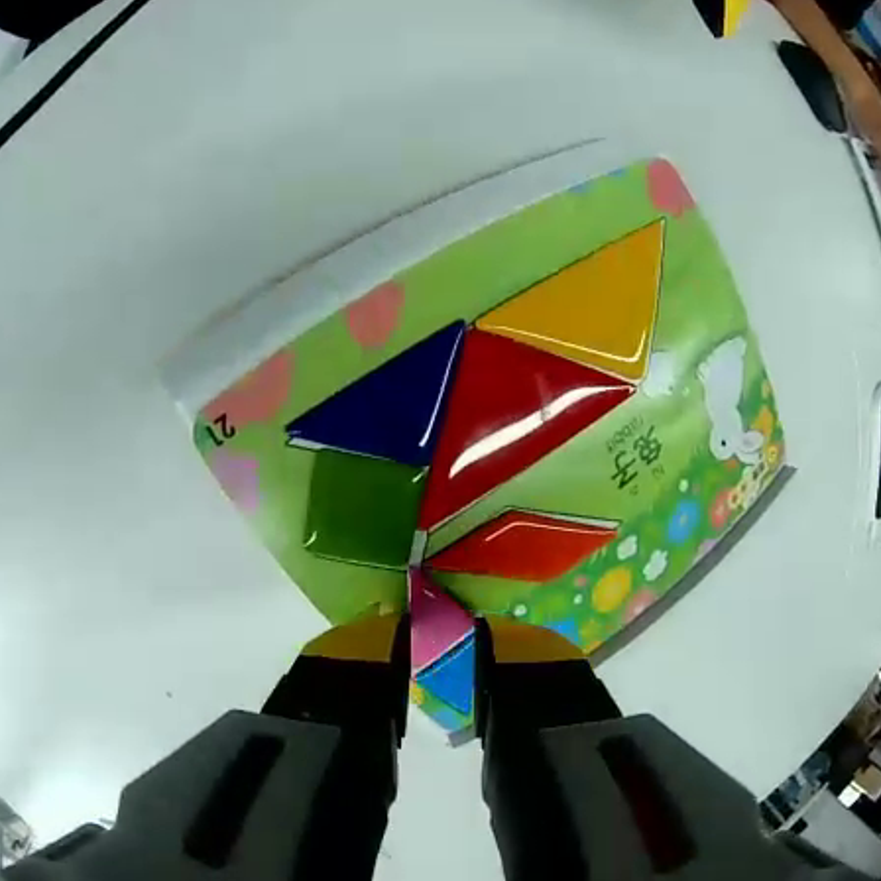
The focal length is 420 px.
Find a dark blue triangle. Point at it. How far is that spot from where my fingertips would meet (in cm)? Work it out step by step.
Where the fingertips would meet: pixel (475, 594), depth ≈ 12.8 cm
Dark blue triangle: pixel (390, 396), depth ≈ 11.9 cm
Forward = object depth - fingertip depth = 11.9 - 12.8 = -0.9 cm
Right of the fingertips ≈ -2.6 cm
Down from the fingertips ≈ -6.4 cm
Distance = sqrt(forward^2 + right^2 + down^2) = sqrt((-0.9)^2 + (-2.6)^2 + (-6.4)^2) = 7.0 cm
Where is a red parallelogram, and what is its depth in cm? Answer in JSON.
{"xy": [526, 543], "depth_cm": 13.3}
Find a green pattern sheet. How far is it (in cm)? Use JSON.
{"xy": [669, 465], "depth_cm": 14.3}
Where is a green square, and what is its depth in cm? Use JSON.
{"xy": [360, 506], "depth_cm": 12.1}
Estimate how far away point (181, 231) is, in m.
0.124
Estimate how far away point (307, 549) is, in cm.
12.1
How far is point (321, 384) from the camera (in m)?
0.115
